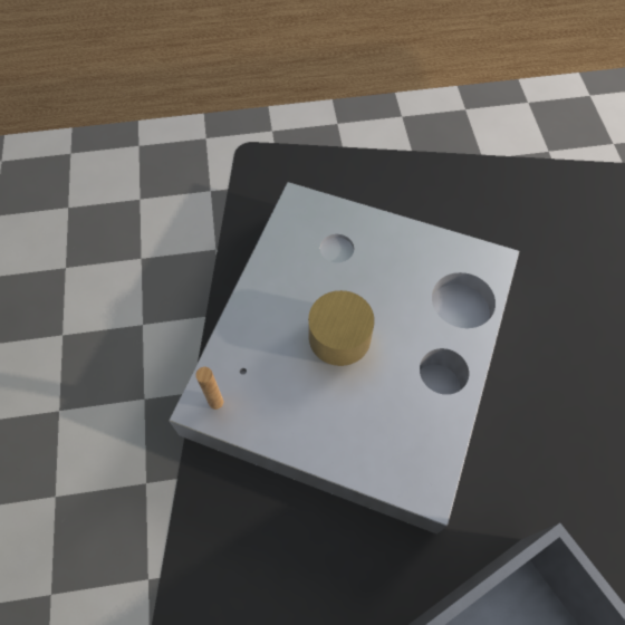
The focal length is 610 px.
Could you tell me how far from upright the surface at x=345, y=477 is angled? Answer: 90 deg
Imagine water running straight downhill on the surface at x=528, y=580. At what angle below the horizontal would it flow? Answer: 0 deg
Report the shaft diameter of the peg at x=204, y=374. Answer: 9 millimetres
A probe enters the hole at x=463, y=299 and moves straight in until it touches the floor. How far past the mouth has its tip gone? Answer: 15 millimetres
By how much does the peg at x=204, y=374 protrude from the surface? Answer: 44 millimetres
